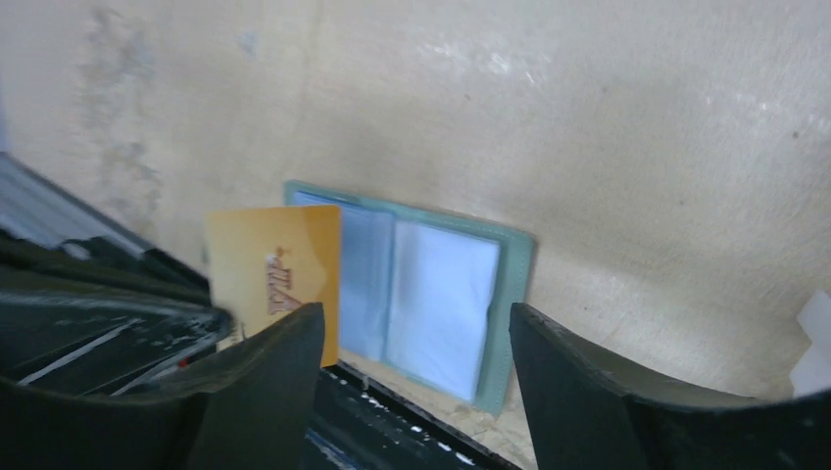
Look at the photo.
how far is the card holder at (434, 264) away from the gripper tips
0.076 metres from the fingertips.
